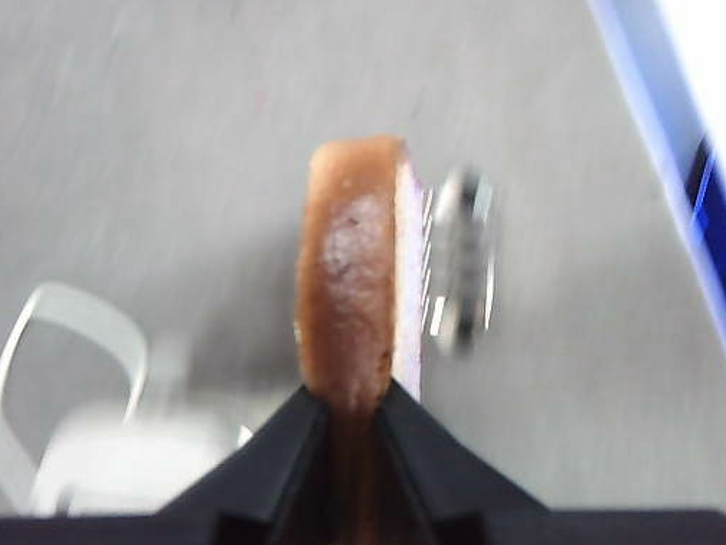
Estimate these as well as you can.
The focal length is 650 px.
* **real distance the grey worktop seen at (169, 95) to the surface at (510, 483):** 0.52 meters
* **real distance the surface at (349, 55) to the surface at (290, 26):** 0.06 meters
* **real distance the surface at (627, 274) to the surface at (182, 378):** 0.34 meters
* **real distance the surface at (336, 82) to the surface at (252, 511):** 0.43 meters
